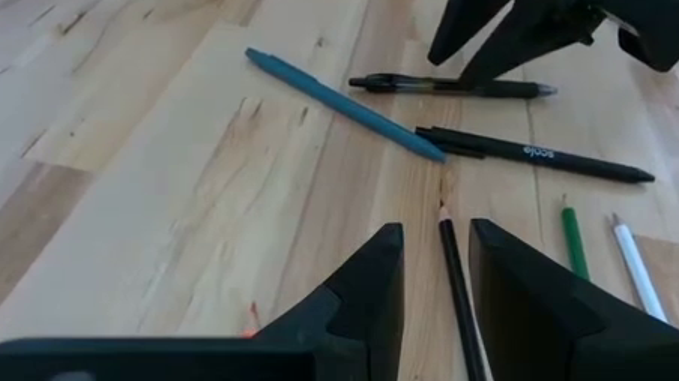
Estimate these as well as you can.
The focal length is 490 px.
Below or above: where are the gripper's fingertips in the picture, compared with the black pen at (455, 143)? Below
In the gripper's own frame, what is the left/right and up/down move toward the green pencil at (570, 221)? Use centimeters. right by 8.4; down by 6.3
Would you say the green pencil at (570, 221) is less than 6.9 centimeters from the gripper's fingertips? No
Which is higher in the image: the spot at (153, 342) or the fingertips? The fingertips
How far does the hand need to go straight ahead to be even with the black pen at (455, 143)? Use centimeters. 17.3
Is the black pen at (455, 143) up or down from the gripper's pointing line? down
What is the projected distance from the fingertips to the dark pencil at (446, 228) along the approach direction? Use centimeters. 11.7
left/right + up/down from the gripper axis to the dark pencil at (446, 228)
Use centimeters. right by 1.8; down by 5.9
